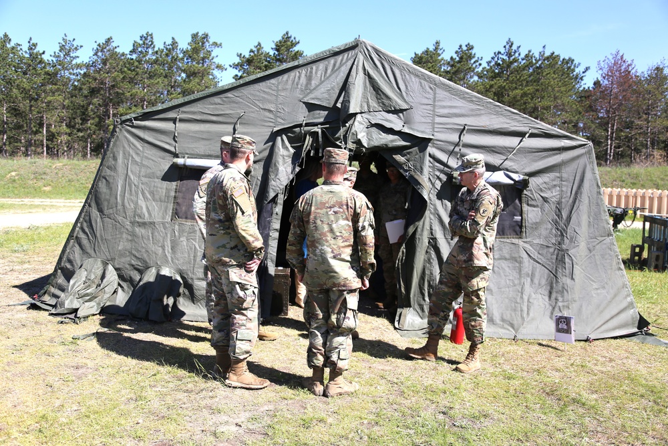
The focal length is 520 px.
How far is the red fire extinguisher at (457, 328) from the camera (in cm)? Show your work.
Endpoints: (461, 306), (455, 344)
True span ~ 40.7 cm
Span in the image = sqrt((461 - 455)**2 + (344 - 306)**2) = 38 px
Depth = focal length * true span / span in the image = 520 * 40.7 / 38 = 556.9 cm
